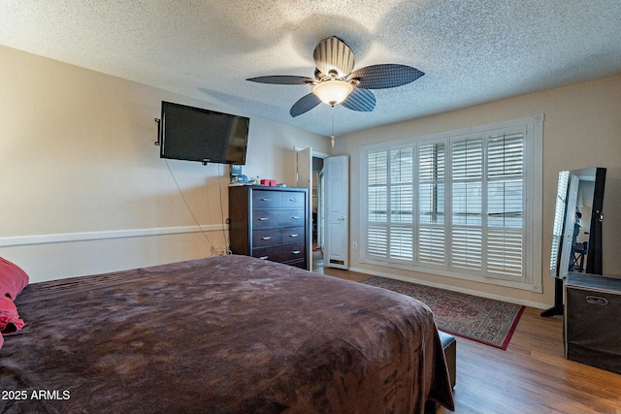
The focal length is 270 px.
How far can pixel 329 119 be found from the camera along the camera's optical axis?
4.09m

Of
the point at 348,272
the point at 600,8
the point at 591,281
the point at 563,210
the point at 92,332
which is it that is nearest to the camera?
the point at 92,332

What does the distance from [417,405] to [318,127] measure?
4.00 metres

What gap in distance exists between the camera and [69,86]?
8.13ft

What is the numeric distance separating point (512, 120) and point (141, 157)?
14.1 ft

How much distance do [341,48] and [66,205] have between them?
2748 millimetres

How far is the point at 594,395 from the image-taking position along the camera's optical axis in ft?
5.56

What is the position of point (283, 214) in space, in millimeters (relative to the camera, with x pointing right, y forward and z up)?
(-358, 3641, -104)

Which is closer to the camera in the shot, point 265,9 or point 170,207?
point 265,9

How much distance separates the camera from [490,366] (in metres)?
2.03

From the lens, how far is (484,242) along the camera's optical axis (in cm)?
351

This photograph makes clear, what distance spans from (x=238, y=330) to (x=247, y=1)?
74.5 inches

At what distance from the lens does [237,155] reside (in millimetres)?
3432

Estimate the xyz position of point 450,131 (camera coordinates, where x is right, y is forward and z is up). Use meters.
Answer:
(1.95, 3.77, 1.05)

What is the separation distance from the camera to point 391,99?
10.7 ft

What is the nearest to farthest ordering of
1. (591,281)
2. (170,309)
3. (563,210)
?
1. (170,309)
2. (591,281)
3. (563,210)

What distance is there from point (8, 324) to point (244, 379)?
949 mm

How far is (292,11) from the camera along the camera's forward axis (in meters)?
1.77

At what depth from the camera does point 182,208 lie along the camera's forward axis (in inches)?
126

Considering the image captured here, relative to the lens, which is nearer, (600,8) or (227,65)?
(600,8)

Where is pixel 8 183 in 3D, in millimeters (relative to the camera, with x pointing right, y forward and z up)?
(-2465, 2211, 190)

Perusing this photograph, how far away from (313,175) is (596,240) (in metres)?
5.86

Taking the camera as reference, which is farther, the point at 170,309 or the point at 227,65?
the point at 227,65
